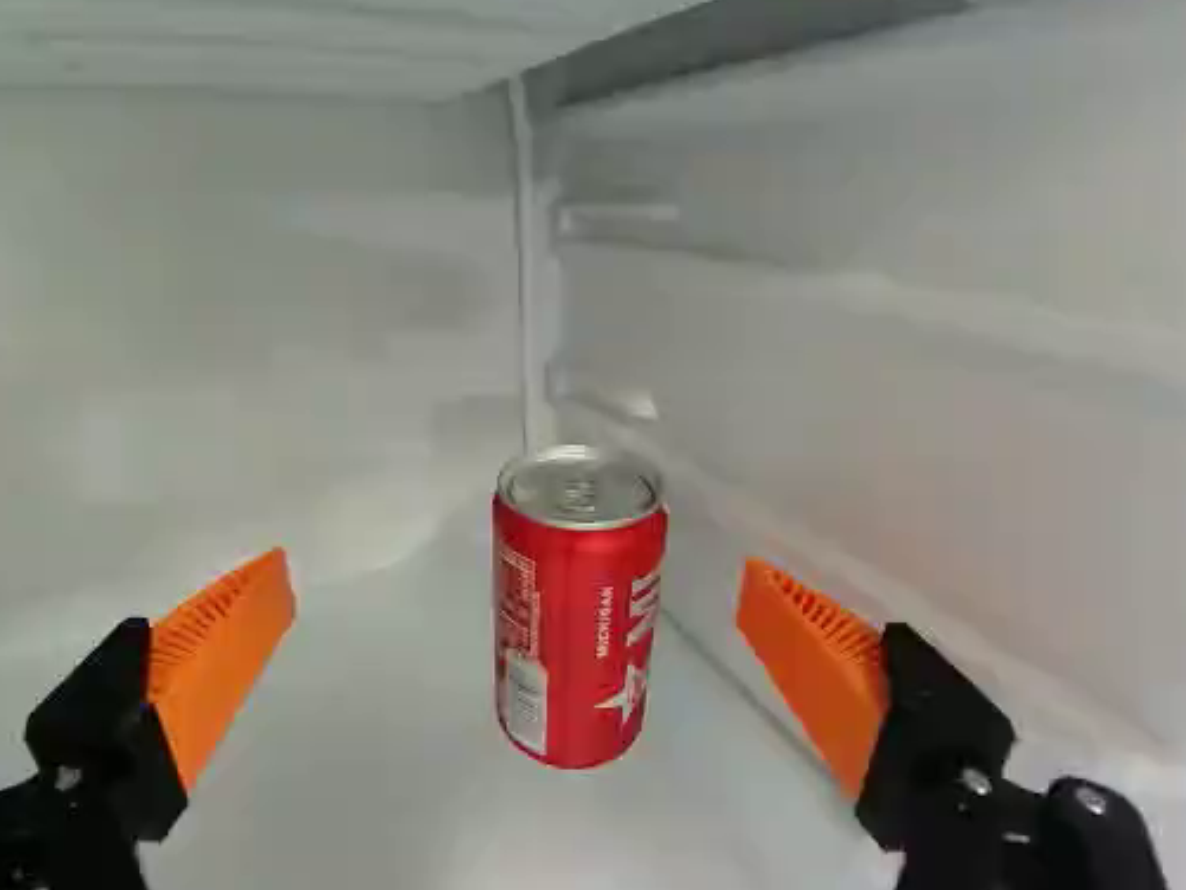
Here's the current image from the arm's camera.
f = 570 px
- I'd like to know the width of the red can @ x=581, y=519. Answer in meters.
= 0.052
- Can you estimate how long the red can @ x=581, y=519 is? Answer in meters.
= 0.111
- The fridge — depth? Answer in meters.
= 0.247
